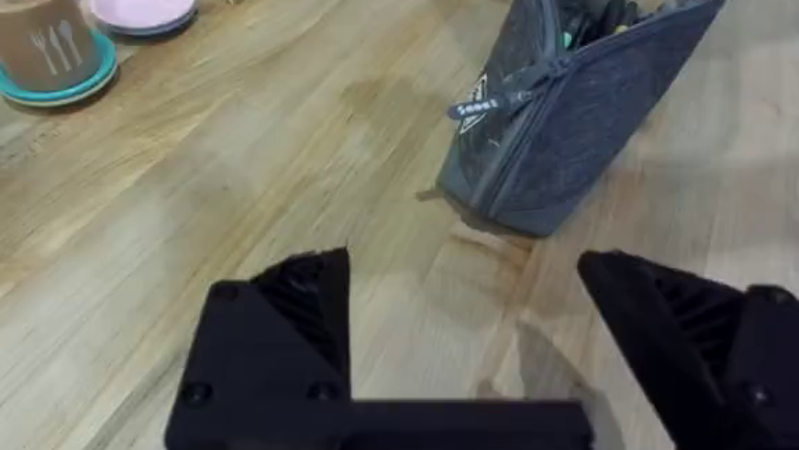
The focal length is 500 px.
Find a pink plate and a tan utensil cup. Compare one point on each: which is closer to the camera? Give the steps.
Pink plate: at (144, 2), depth ≈ 40.4 cm
Tan utensil cup: at (39, 31), depth ≈ 30.3 cm
Comparison: 30.3 < 40.4
Closer to the camera: tan utensil cup
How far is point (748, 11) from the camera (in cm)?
46.0
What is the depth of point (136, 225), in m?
0.29
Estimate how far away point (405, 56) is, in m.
0.40
